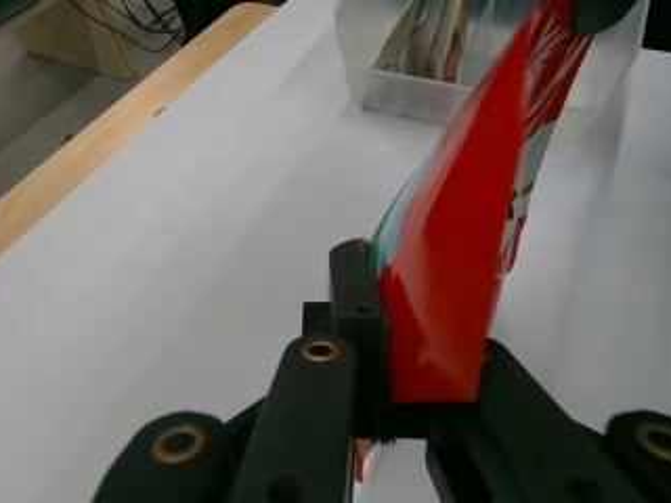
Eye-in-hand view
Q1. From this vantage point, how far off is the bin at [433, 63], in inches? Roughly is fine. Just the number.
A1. 15

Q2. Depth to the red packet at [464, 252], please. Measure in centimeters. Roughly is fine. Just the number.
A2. 7

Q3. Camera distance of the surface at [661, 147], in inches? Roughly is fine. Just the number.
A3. 15

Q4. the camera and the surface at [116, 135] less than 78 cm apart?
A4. Yes.

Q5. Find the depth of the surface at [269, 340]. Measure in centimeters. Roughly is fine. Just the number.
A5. 30

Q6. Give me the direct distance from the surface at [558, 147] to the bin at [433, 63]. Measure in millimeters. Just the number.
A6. 128

